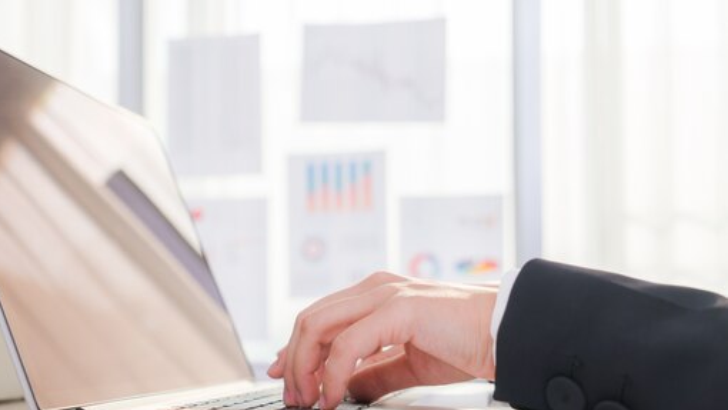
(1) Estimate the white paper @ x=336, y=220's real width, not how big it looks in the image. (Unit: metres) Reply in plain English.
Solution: I'd estimate 0.20 m.
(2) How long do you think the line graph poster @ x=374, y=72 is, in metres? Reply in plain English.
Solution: It comes to about 0.30 m.
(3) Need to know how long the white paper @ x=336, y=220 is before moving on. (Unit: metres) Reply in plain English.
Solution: It's 0.30 m long.
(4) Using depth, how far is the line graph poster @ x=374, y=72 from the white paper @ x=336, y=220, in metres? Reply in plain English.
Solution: 0.32 m
